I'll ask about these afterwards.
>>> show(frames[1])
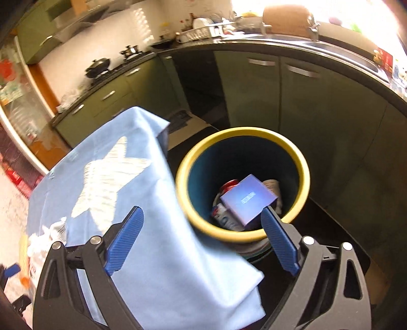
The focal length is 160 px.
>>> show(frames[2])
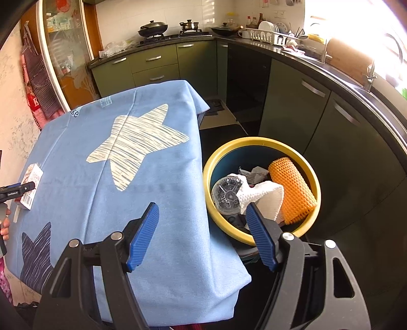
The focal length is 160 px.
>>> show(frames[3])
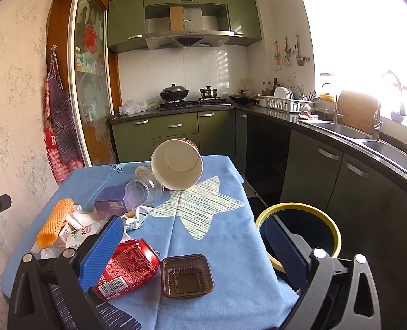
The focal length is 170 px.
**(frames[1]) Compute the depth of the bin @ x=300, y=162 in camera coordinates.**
22.6 cm.

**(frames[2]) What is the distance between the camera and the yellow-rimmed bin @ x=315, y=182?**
24.6 cm.

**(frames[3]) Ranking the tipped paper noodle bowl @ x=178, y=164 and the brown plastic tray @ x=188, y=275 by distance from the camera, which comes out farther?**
The tipped paper noodle bowl.

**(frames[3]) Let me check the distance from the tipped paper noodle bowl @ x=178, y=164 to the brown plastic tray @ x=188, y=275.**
29.6 cm.

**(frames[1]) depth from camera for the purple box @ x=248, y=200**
26.3 cm.

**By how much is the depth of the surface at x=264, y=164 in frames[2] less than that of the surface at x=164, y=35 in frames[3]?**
95.4 cm.

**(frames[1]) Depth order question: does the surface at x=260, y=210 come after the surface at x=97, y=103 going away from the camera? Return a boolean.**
False

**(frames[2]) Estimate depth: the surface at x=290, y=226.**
24.1 cm.

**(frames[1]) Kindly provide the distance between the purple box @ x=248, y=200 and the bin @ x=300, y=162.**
11.4 cm.

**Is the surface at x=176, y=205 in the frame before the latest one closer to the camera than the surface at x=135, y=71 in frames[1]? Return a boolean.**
True

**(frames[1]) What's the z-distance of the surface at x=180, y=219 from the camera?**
19.5 cm.

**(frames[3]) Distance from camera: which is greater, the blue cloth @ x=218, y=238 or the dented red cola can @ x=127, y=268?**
The blue cloth.

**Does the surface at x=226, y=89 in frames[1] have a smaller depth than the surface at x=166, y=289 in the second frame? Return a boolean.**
False

